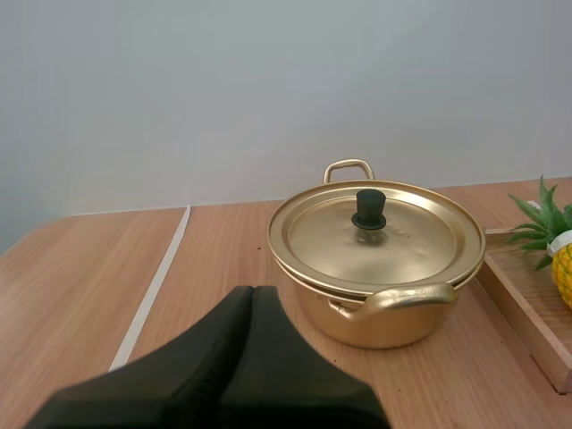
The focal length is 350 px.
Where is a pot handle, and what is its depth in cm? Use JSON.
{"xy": [402, 297], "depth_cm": 20.5}
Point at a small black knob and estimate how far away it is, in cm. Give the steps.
Position in the image: (370, 200)
Edge pixels: (368, 189), (368, 229)
Span in the image = 229 − 189 = 40 px
Real span ≈ 3.1 cm
Distance = focal length × real span / span in the image = 350 × 3.1 / 40 = 27.1 cm
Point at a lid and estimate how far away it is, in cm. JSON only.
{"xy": [354, 237], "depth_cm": 26.9}
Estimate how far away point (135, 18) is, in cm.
38.1
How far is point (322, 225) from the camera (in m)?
0.295
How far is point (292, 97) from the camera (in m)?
0.431
